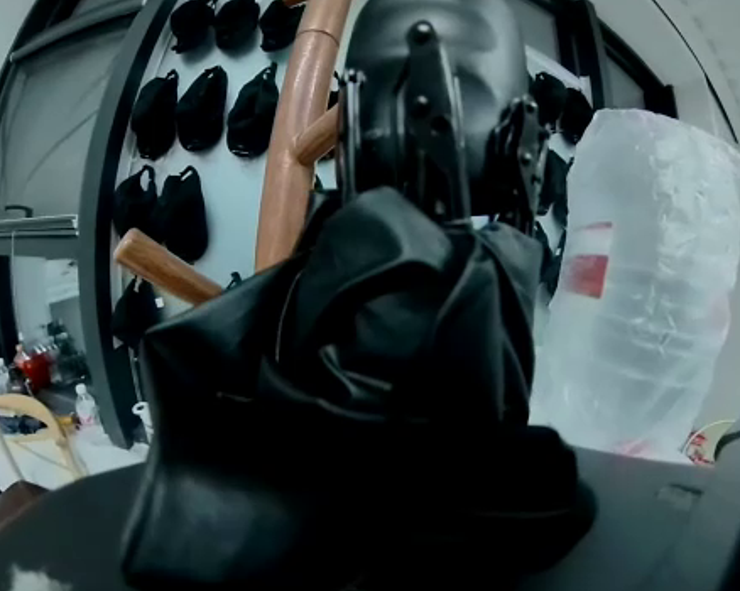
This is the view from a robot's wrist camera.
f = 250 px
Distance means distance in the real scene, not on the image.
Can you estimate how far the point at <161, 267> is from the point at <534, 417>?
About 20.2 inches
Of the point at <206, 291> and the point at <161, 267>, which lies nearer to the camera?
The point at <161, 267>
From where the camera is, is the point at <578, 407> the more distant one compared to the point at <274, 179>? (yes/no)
Yes
